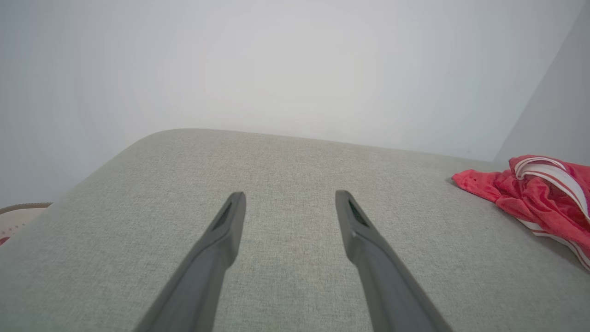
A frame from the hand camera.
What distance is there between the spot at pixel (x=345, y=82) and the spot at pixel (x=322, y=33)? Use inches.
About 5.4 inches.
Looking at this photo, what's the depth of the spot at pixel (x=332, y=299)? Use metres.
About 0.206 metres.
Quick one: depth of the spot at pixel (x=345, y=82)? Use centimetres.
About 62.0 centimetres.
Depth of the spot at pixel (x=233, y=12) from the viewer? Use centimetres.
About 51.4 centimetres.
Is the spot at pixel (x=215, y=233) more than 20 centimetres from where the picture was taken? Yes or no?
No.
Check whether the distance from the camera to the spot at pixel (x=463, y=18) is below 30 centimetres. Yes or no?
No.
